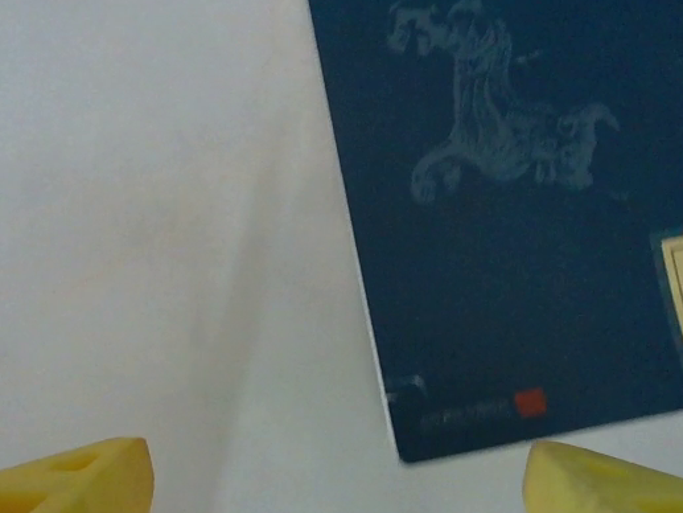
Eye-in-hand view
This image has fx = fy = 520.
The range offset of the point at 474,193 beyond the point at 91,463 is 5.4 cm.
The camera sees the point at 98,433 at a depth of 14.1 cm.
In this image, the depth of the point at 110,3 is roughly 13.3 cm.
